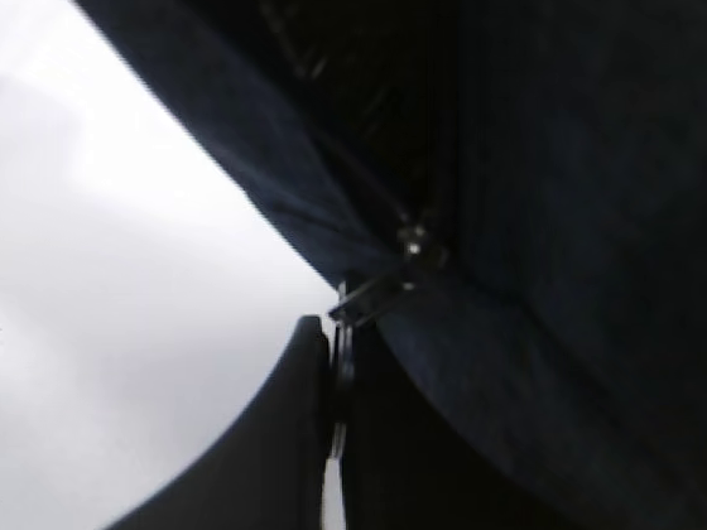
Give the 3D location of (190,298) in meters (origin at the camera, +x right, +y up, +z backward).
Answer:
(-0.053, -0.011, -0.202)

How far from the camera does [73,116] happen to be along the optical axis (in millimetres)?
268

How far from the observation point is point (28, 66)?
0.980ft

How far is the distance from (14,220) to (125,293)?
70 millimetres

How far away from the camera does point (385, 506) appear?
0.07 meters

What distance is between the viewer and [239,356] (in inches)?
7.36

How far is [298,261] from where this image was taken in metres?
0.20

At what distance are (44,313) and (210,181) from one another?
73mm

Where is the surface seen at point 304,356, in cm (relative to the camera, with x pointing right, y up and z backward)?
(-0.8, -1.5, -10.1)

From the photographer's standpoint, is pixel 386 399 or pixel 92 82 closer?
pixel 386 399

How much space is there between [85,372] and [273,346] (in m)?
0.06

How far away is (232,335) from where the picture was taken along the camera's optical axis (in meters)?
0.19

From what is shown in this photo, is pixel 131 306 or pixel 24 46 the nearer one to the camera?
pixel 131 306

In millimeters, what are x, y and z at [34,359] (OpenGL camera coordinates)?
(-105, -31, -205)

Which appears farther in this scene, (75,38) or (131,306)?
(75,38)

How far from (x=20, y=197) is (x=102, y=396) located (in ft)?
0.35

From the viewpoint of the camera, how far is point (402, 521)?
0.203ft

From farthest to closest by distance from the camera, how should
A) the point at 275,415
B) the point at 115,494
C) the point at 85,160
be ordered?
the point at 85,160, the point at 115,494, the point at 275,415

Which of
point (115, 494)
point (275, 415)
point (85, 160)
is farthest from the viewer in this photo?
point (85, 160)

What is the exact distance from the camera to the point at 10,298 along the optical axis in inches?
8.71

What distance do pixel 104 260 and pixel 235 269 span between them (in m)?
0.05

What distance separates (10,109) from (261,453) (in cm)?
27.2

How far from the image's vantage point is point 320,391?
93 millimetres
